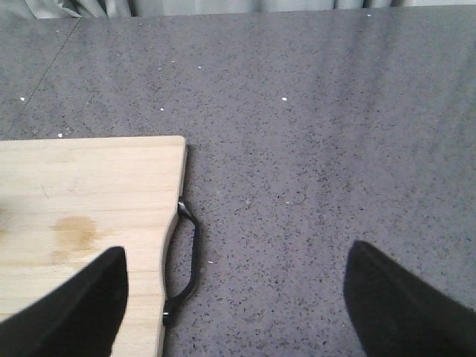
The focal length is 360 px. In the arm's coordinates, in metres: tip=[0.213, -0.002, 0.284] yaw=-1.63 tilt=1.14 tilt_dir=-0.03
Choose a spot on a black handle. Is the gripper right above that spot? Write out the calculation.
Black handle: pixel (174, 301)
Going straight down, the gripper lands: below the image
Offset right in the image ≈ -0.061 m
Offset up in the image ≈ 0.065 m
Image right, in the arm's axes = (cos(yaw), sin(yaw)) = (cos(-1.63), sin(-1.63)) = (-0.059, -0.998)
Image up, in the arm's axes = (-sin(yaw), cos(yaw)) = (0.998, -0.059)
Move = offset right × image right + offset up × image up = -0.061 × (-0.059, -0.998) + 0.065 × (0.998, -0.059) = (0.068, 0.057) m
Target = tip + move = (0.213, -0.002) + (0.068, 0.057) = (0.281, 0.055) m
Distance to move = √(0.068² + 0.057²) = 0.089 m
Lined up (within 0.02 m)? 0.089 ≥ 0.02, so no
